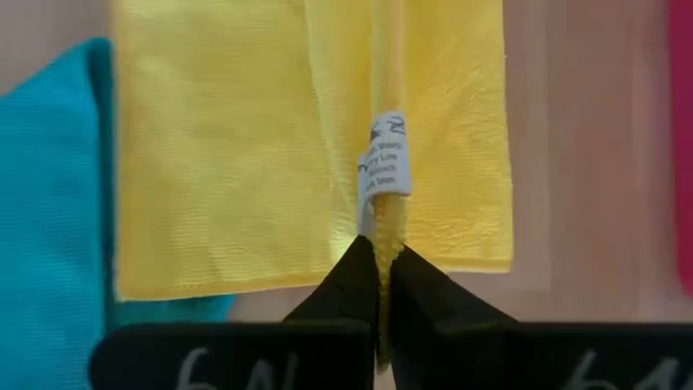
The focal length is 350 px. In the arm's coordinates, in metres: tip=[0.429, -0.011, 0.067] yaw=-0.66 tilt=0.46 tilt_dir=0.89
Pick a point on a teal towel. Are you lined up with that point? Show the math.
Teal towel: at (61, 312)
Spot straight below the gripper: (365, 244)
Gap right in the image ~ -0.149 m
Gap up in the image ~ -0.035 m
Image right, in the arm's axes = (cos(yaw), sin(yaw)) = (cos(-0.66), sin(-0.66)) = (0.790, -0.613)
Image up, in the arm's axes = (-sin(yaw), cos(yaw)) = (0.613, 0.790)
Move = gap right * image right + gap up * image up = -0.149 * (0.790, -0.613) + (-0.035) * (0.613, 0.790) = (-0.139, 0.064) m
New position = tip + move = (0.429, -0.011) + (-0.139, 0.064) = (0.290, 0.053) m
Length of the move = sqrt((-0.139)**2 + 0.064**2) = 0.153 m
Lined up (within 0.02 m)? 0.153 >= 0.02, so no
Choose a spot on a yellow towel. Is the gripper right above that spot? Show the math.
Yellow towel: at (244, 70)
Spot straight below the gripper: (365, 244)
Gap right in the image ~ -0.061 m
Gap up in the image ~ 0.085 m
Image right, in the arm's axes = (cos(yaw), sin(yaw)) = (cos(-0.66), sin(-0.66)) = (0.790, -0.613)
Image up, in the arm's axes = (-sin(yaw), cos(yaw)) = (0.613, 0.790)
Move = gap right * image right + gap up * image up = -0.061 * (0.790, -0.613) + 0.085 * (0.613, 0.790) = (0.004, 0.105) m
New position = tip + move = (0.429, -0.011) + (0.004, 0.105) = (0.433, 0.094) m
Length of the move = sqrt(0.004**2 + 0.105**2) = 0.105 m
Lined up (within 0.02 m)? 0.105 >= 0.02, so no
